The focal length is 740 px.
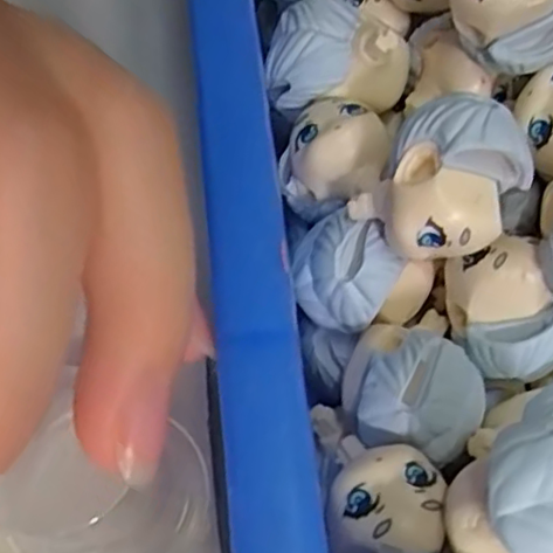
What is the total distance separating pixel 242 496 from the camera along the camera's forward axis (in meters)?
0.097

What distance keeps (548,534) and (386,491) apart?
2.7 centimetres

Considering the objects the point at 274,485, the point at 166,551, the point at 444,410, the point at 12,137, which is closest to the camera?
the point at 12,137

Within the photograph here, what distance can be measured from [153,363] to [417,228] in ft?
0.163

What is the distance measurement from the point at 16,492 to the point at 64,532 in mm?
13

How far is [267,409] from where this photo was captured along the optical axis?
102 mm

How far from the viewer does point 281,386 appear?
10.4 centimetres

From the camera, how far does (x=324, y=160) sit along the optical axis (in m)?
0.138

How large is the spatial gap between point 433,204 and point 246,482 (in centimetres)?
5.2

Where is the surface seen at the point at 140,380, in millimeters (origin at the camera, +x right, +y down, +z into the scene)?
(-16, 13, 90)

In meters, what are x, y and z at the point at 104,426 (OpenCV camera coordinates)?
(-0.021, 0.018, 0.089)

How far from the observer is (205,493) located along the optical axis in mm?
146

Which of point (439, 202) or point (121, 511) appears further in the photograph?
point (121, 511)

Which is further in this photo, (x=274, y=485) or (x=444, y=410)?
(x=444, y=410)

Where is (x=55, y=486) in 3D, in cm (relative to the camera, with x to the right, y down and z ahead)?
(-4.4, 4.3, 15.0)

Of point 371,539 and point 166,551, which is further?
point 166,551

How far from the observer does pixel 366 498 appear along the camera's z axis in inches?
4.29

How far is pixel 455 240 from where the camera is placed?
118mm

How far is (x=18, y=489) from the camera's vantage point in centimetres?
14.9

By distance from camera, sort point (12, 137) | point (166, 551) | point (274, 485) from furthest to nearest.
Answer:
point (166, 551), point (274, 485), point (12, 137)

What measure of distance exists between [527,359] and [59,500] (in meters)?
0.095

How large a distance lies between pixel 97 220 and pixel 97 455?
29 mm

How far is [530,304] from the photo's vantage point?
0.124m
